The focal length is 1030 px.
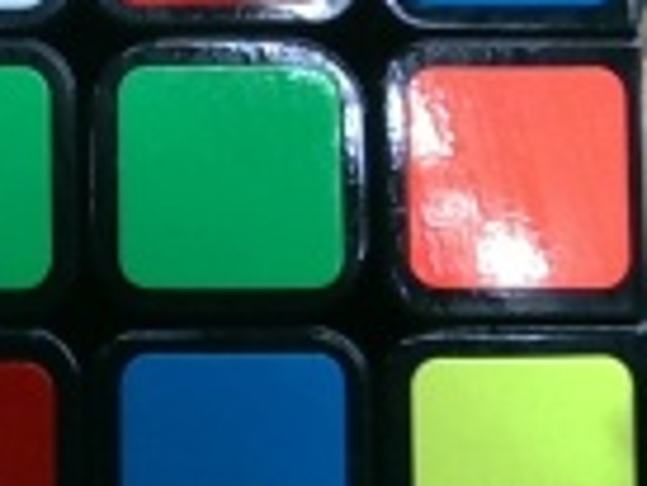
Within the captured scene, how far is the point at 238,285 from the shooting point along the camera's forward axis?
2.95 inches

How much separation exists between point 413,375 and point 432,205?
1.2 cm

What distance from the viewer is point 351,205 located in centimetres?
7.6

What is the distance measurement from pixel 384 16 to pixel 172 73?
0.052 ft

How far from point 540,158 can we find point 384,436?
23mm

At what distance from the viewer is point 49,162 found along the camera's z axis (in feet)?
0.23

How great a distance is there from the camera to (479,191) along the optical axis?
7.8cm

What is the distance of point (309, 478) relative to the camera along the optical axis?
2.97 inches

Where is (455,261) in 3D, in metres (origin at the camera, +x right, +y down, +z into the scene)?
(0.009, 0.001, 0.078)

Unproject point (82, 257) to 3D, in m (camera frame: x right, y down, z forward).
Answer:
(-0.017, 0.001, 0.073)

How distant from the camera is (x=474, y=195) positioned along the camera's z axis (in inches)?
3.07

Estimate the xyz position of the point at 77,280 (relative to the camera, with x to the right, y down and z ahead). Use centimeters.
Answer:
(-1.8, 0.3, 7.3)

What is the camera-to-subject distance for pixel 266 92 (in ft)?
0.24

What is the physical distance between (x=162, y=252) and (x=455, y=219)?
0.84 inches

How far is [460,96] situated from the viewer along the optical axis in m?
0.08

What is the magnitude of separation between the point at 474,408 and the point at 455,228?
1.3 cm

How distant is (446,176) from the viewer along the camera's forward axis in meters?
0.08
